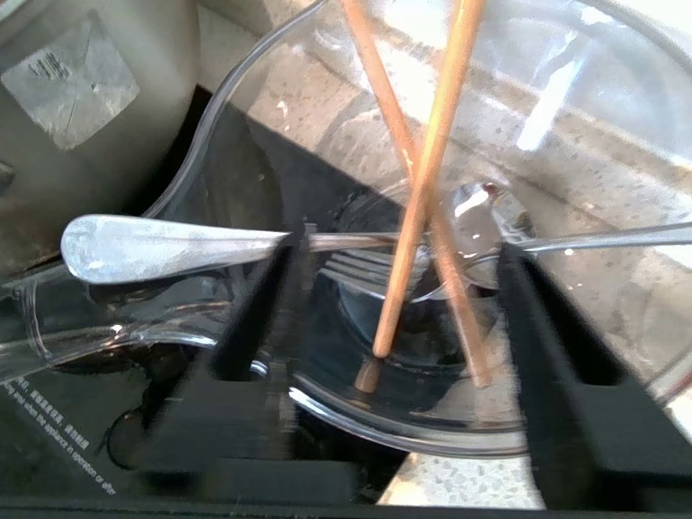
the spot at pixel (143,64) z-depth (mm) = 203
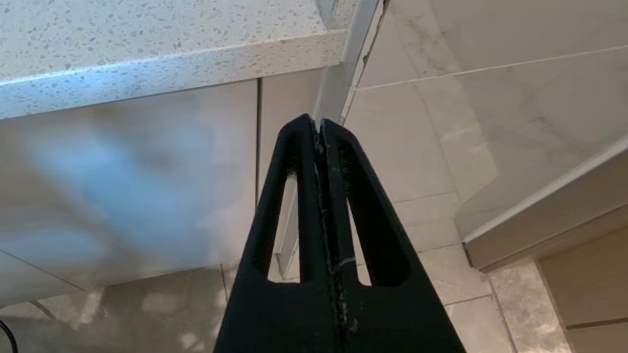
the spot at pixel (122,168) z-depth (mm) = 439
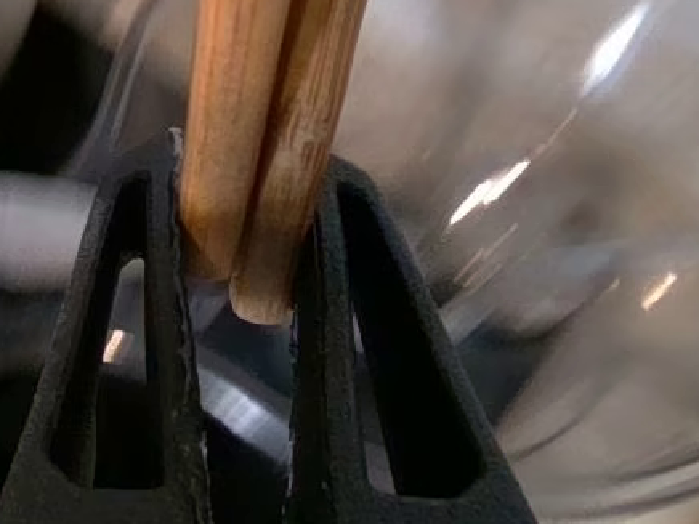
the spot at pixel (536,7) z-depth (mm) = 324
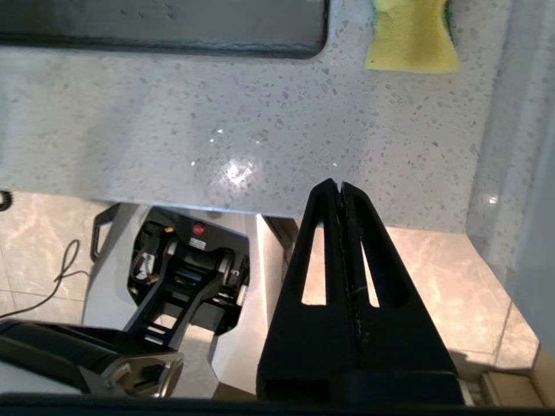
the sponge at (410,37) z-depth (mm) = 197
